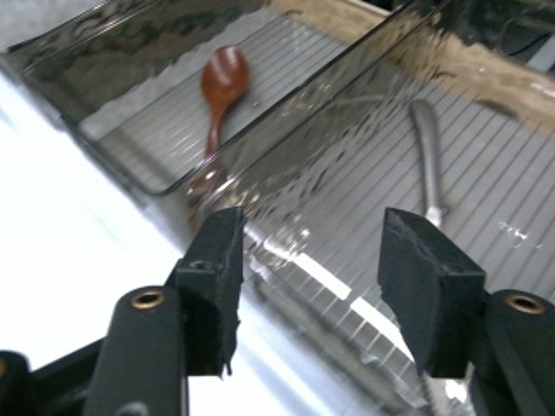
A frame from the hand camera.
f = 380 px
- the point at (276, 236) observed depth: 10 inches
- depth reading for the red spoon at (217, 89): 12 inches
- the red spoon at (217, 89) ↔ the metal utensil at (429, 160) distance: 7 inches
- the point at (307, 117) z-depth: 9 inches
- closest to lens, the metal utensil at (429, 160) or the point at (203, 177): The point at (203, 177)
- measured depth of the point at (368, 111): 11 inches
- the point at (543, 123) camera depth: 11 inches
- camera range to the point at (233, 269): 3 inches
